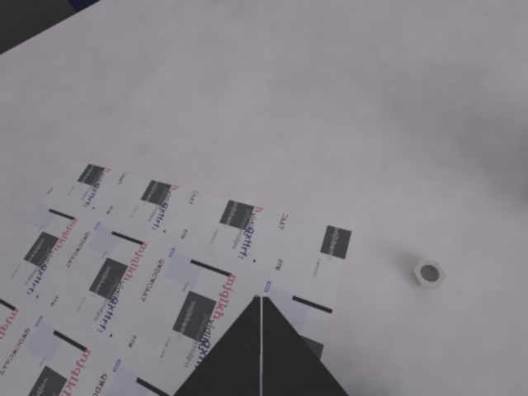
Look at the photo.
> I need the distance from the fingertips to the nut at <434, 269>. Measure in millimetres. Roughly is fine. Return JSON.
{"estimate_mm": 116}
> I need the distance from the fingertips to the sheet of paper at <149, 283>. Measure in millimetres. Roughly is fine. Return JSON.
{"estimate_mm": 120}
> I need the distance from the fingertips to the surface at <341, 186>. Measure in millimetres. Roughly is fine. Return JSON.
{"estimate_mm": 122}
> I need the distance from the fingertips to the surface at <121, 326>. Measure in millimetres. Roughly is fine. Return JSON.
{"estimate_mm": 133}
